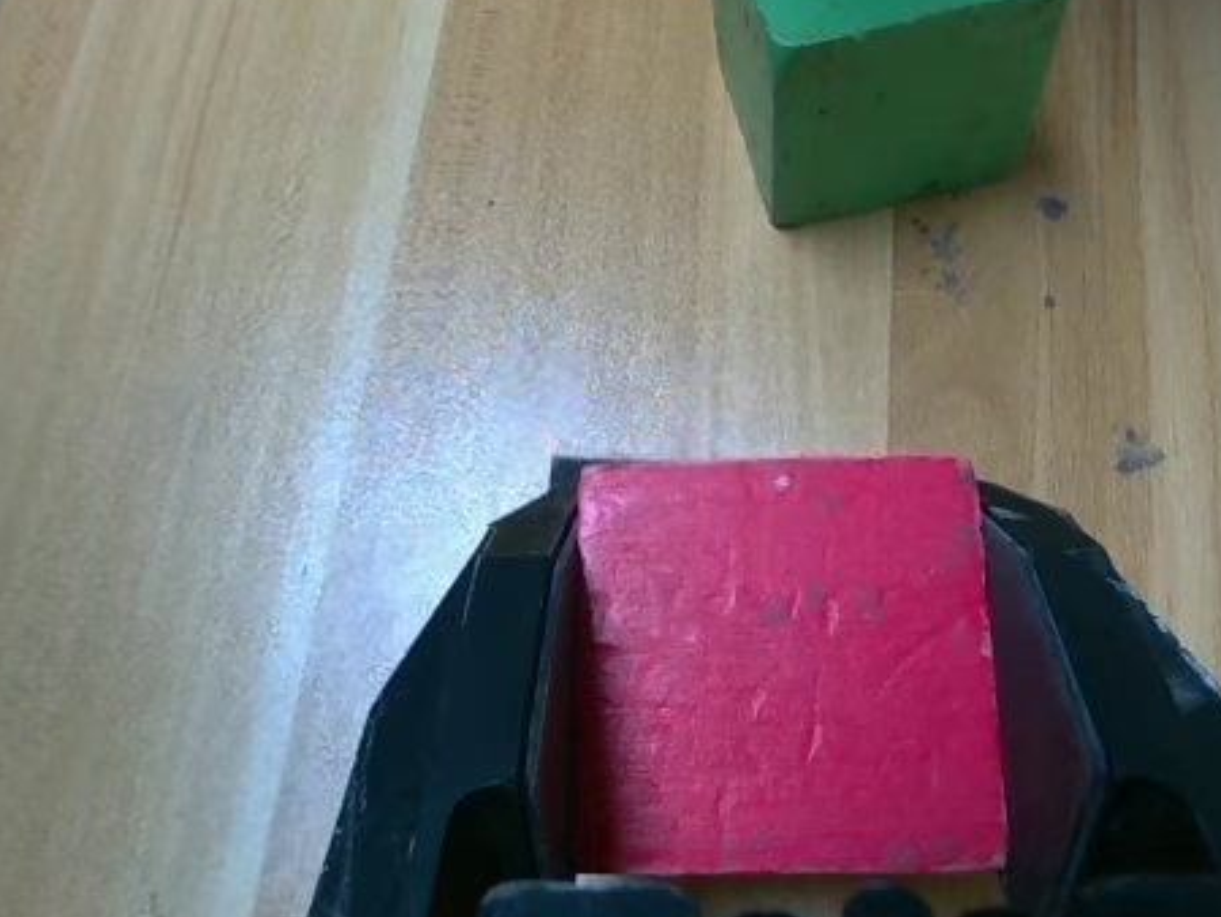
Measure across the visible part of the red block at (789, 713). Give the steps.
True size ≈ 4.0 cm
Endpoints: (784, 462), (793, 874)
Size in the image = √((793 - 784)² + (874 - 462)²) = 412 px
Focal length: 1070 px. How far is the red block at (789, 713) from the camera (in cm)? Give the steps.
Distance = focal length · true size / size in the image = 1070 · 4.0 / 412 = 10.4 cm
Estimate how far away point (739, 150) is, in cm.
17.7
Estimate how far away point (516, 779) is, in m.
0.080
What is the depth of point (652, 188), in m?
0.176
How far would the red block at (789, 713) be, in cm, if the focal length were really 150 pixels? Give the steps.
Distance = focal length · true size / size in the image = 150 · 4.0 / 412 = 1.5 cm
